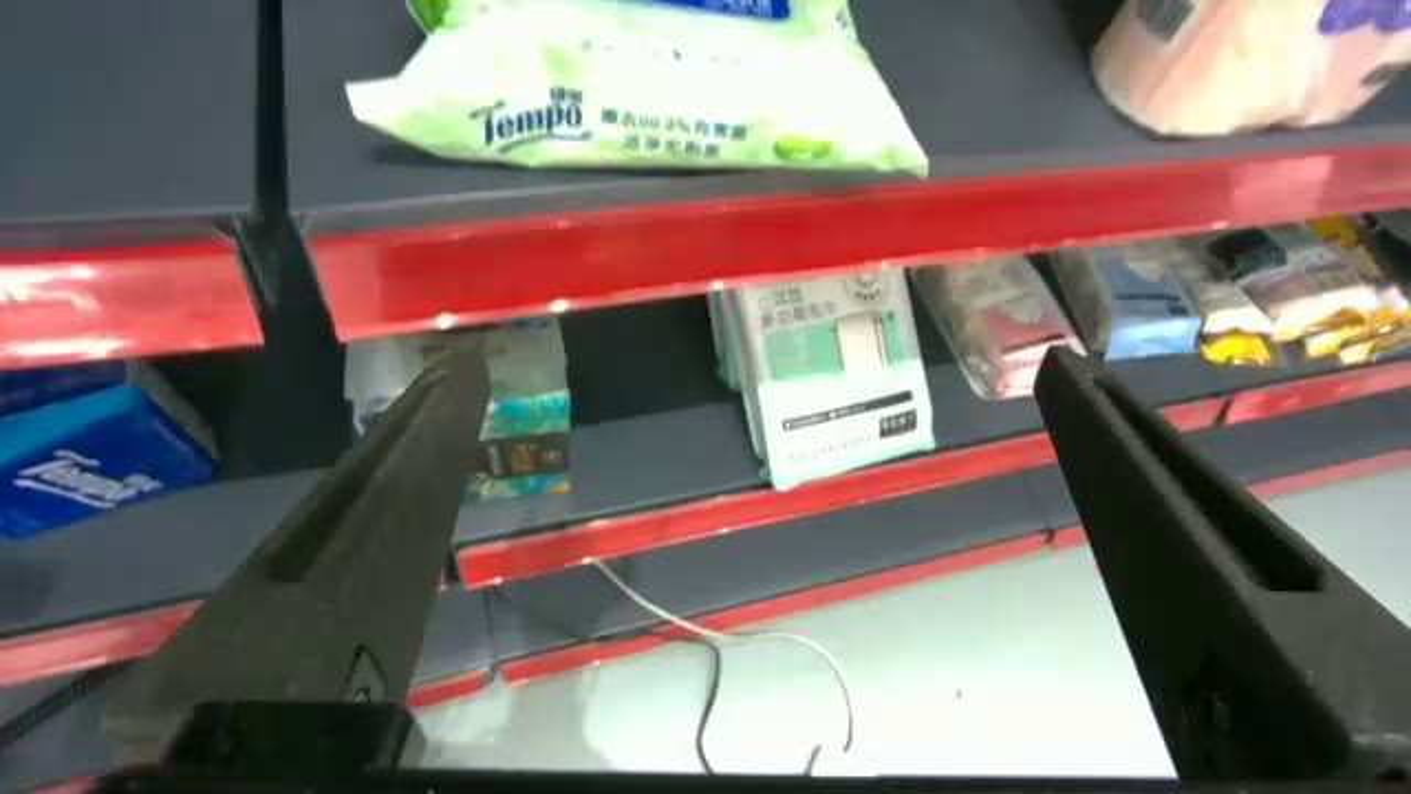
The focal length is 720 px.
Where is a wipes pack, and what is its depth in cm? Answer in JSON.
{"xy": [640, 84], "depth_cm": 24.4}
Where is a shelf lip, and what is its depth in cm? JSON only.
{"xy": [104, 301], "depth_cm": 23.6}
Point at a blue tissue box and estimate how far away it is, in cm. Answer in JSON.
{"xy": [111, 448], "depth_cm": 51.0}
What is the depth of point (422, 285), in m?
0.265
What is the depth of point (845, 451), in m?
0.681
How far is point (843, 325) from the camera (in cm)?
68.8
